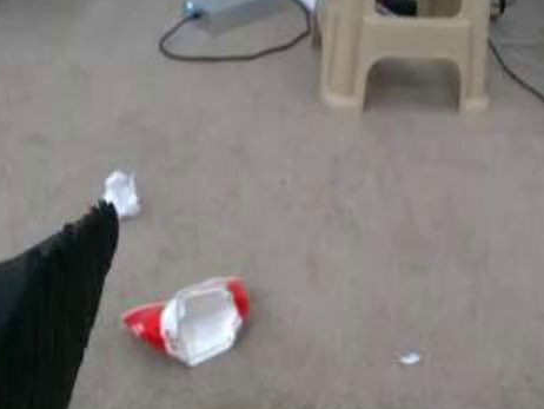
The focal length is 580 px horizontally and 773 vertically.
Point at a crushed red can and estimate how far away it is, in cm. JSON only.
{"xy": [194, 327], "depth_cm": 71.9}
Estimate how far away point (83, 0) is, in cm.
165.6
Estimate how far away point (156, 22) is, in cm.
156.5
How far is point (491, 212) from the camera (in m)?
1.002
